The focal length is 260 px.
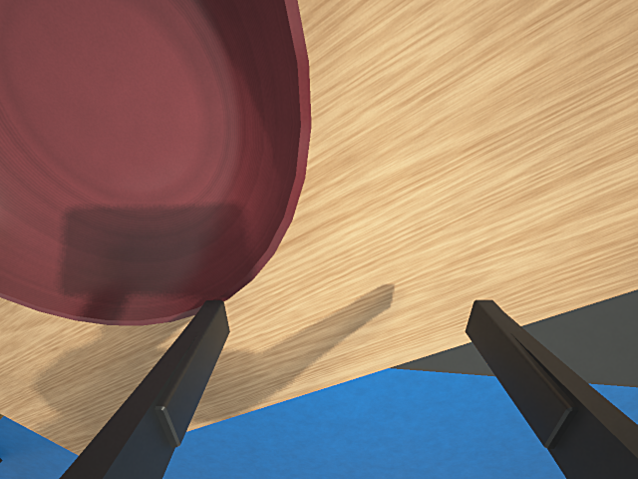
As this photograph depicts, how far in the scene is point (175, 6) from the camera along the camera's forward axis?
0.295 feet

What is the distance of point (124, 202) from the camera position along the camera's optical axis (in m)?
0.126

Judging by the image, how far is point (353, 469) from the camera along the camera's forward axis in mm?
1529

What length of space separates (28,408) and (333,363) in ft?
0.914

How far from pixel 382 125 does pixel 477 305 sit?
3.22 inches

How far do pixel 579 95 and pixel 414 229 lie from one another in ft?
0.263

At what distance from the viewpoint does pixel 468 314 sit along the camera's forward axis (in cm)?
15.5

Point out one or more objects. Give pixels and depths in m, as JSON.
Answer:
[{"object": "bowl", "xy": [147, 152], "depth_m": 0.115}]

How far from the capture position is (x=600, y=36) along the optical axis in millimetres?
92

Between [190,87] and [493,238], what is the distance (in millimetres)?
155

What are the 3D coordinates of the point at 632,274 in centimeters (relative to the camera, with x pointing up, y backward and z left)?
(-1.9, -13.7, -16.7)

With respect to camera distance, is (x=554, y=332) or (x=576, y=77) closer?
(x=576, y=77)

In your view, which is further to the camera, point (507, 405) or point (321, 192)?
point (507, 405)

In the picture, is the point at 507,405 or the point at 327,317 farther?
the point at 507,405

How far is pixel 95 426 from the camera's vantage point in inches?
9.29

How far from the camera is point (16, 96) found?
107 millimetres

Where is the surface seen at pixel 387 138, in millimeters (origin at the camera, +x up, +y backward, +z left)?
(44, -111, -30)

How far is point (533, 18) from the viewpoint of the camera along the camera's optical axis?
0.298ft
